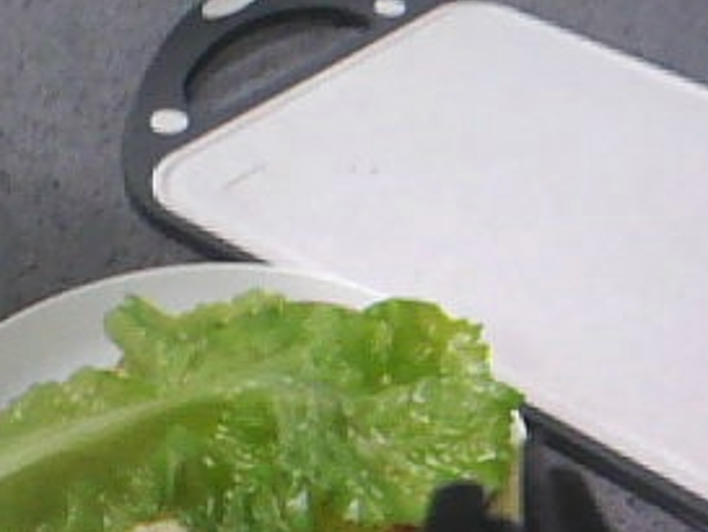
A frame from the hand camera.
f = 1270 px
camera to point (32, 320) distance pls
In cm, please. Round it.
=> 42 cm
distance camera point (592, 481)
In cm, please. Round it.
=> 40 cm
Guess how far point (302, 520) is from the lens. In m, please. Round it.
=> 0.33 m
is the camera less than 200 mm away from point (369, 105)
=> no
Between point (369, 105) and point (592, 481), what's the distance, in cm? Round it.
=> 23 cm
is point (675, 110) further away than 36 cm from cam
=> yes
